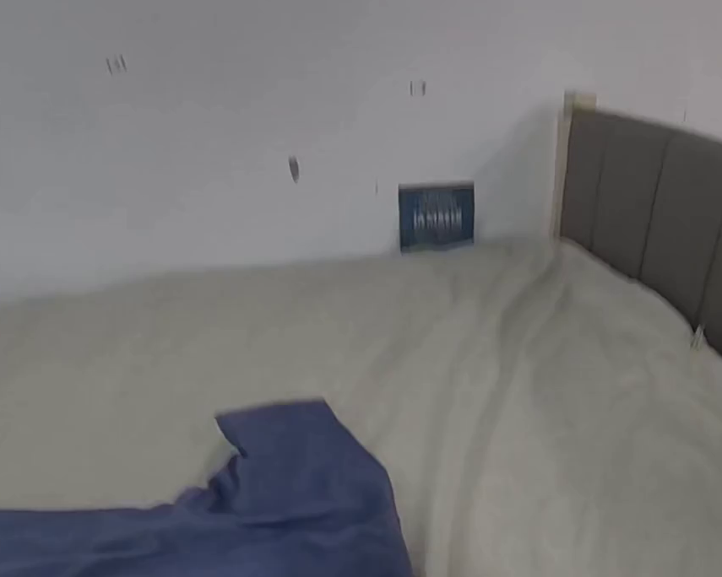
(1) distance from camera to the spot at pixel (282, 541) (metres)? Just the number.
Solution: 0.346
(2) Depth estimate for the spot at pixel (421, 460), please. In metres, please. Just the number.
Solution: 0.440
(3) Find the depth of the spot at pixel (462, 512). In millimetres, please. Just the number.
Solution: 378
